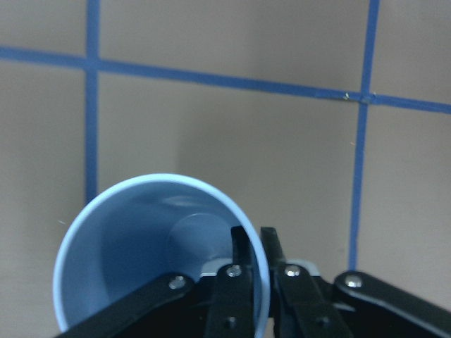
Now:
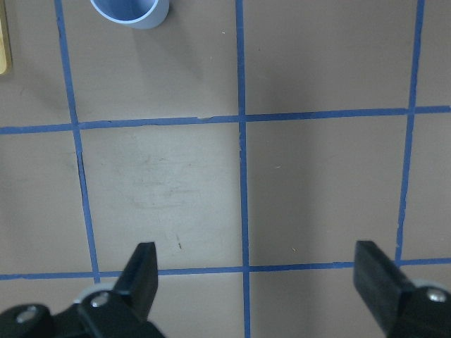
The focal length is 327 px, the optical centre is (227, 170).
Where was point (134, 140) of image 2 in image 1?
out of view
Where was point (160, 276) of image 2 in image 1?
out of view
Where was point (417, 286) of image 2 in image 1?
on the gripper
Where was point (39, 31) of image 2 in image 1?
out of view
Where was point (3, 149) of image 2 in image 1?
out of view
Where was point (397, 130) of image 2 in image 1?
out of view
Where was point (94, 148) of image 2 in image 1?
out of view
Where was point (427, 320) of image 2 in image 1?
on the gripper
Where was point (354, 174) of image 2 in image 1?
out of view
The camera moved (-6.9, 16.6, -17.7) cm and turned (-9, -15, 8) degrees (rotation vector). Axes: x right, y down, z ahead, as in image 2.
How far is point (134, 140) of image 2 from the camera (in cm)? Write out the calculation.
Match in image 1: out of view, so can't triangulate
Depth: about 48.5 cm
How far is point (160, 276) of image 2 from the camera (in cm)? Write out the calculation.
Match in image 1: out of view, so can't triangulate
Depth: about 52.3 cm
